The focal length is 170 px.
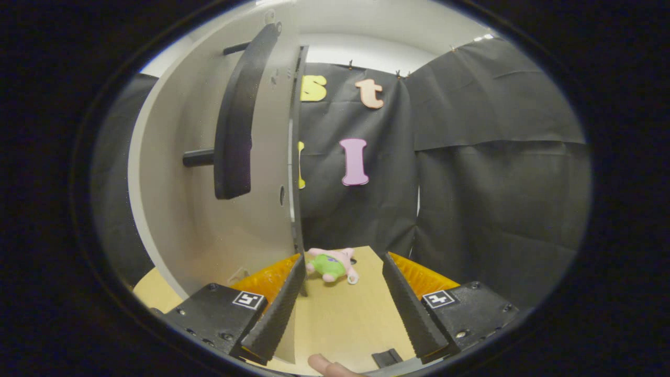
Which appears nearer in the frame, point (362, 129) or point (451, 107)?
point (451, 107)

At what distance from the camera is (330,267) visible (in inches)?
22.12

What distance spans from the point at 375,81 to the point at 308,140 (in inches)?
26.61

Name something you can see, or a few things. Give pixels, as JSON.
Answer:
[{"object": "wooden tabletop", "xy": [339, 320]}, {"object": "shoe cabinet door", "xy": [199, 220]}, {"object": "long black handle", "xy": [238, 121]}]

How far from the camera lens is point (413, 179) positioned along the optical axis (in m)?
0.995

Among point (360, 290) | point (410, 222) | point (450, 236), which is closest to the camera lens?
point (360, 290)

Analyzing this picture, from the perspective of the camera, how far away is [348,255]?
725mm

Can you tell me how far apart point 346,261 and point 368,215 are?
1.456 feet

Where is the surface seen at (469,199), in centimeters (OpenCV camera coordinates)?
(61.4, 5.1, 61.9)

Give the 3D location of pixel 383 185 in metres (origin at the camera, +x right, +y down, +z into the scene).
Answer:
(0.265, -0.033, 1.006)

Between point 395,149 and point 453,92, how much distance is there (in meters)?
0.557

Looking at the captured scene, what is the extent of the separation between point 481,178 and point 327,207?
837 millimetres

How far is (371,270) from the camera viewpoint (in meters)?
0.635

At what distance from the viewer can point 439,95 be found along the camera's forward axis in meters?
0.647

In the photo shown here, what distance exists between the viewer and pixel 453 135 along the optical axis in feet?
2.117

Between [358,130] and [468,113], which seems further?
[358,130]

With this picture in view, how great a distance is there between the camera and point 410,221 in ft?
3.405

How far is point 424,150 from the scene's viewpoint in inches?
35.28
